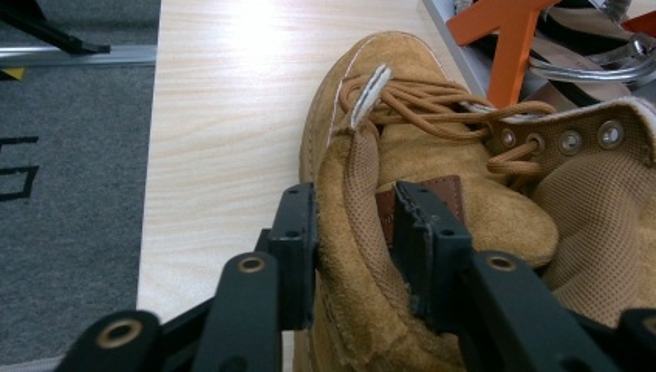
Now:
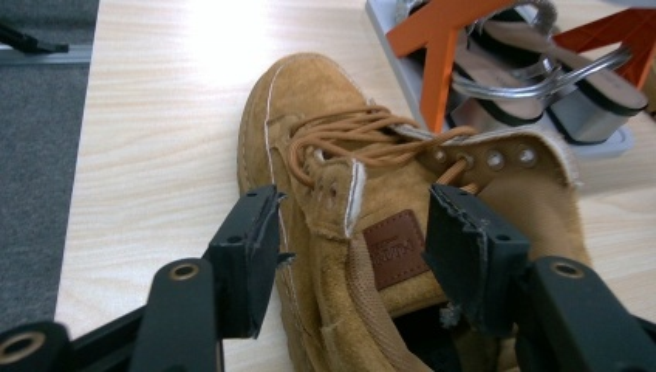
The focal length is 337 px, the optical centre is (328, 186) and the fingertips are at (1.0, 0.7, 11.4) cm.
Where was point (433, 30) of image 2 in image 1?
[508, 13]
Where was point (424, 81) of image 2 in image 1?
[494, 68]
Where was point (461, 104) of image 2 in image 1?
[535, 91]
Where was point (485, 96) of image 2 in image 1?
[566, 79]
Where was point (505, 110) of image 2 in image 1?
[588, 94]
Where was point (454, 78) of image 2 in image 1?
[531, 62]
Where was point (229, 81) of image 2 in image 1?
[293, 69]
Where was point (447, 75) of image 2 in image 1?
[524, 59]
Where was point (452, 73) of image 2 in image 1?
[529, 58]
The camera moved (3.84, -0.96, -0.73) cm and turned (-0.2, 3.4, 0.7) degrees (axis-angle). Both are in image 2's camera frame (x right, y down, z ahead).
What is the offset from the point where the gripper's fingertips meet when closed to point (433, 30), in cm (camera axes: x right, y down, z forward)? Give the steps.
Same point in image 1: (508, 13)
Lens distortion: small
With the camera's turn undone = (508, 13) rotated by (0.2, -3.4, -0.7) degrees = (481, 15)
Shift in x = 481 - 433 = 48 px
Pixels from centre = 481 - 328 = 153 px
Depth = (focal length · move right - pixels from centre · move ahead) / shift = (337 · 3.84 - 153 · (-0.73)) / 48 = (1294.08 - (-111.69)) / 48 = 1405.77 / 48 = 29.3 cm
Right of the camera ≈ 9.3 cm
Down from the camera ≈ -13.6 cm
From the fingertips = (right, down, depth) - fingertips = (9.3, -13.6, 29.3) - (1.0, 0.7, 11.4) = (8.3, -14.3, 17.9) cm
If I closed now, would that point be between the fingertips? no
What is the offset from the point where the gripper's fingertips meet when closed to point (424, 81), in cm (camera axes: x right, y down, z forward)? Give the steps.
Same point in image 1: (494, 68)
Lens distortion: small
With the camera's turn undone = (494, 68) rotated by (0.2, -3.4, -0.7) degrees = (469, 68)
Shift in x = 469 - 424 = 45 px
Pixels from centre = 469 - 328 = 141 px
Depth = (focal length · move right - pixels from centre · move ahead) / shift = (337 · 3.84 - 141 · (-0.73)) / 45 = (1294.08 - (-102.93)) / 45 = 1397.01 / 45 = 31.0 cm
Right of the camera = (x - centre x) · depth / focal length = (424 - 328) · 31.0 / 337 = 8.8 cm
Down from the camera = (y - centre y) · depth / focal length = (81 - 186) · 31.0 / 337 = -9.7 cm
From the fingertips = (right, down, depth) - fingertips = (8.8, -9.7, 31.0) - (1.0, 0.7, 11.4) = (7.8, -10.4, 19.6) cm
If I closed now, would that point be between the fingertips? no
